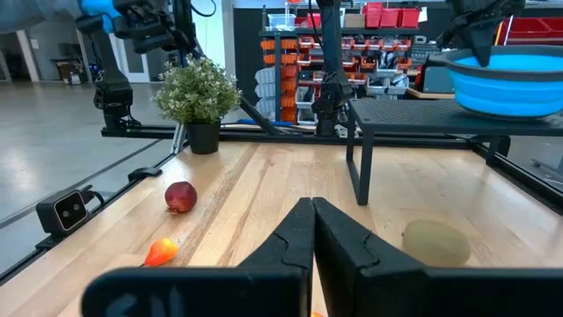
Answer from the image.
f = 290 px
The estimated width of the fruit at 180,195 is 4 centimeters.
